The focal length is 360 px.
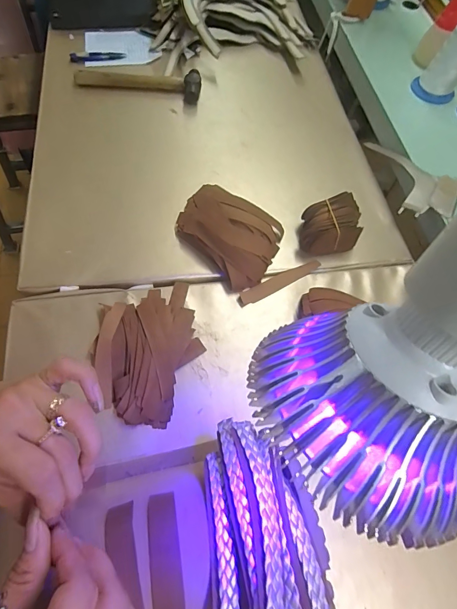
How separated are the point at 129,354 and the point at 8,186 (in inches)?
48.06

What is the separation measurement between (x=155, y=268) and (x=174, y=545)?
305 millimetres

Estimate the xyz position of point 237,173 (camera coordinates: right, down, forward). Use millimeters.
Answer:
(4, -200, 538)

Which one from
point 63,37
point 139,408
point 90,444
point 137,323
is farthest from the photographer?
point 63,37

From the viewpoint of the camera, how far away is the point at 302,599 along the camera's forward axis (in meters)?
0.238

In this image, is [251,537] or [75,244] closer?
[251,537]

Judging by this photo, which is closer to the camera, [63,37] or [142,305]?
[142,305]

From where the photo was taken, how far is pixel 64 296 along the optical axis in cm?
41.7

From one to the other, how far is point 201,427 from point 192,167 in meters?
0.368

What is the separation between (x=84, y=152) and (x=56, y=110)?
0.109 meters

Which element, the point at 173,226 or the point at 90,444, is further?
the point at 173,226

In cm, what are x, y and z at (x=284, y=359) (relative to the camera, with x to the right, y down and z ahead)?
(2.0, 2.1, 15.0)

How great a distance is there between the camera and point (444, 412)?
0.116 metres

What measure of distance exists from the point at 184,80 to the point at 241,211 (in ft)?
0.945

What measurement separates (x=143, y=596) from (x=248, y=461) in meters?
0.111

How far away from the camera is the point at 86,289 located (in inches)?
16.84

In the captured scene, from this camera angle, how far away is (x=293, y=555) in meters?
0.245

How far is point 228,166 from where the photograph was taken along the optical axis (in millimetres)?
542

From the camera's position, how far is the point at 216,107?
590mm

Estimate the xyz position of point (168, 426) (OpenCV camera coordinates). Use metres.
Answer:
(-0.069, 0.127, 0.378)

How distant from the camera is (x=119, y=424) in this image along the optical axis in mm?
371

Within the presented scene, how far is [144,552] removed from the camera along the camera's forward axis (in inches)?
9.90

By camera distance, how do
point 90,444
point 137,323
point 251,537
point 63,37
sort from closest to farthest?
point 90,444 → point 251,537 → point 137,323 → point 63,37
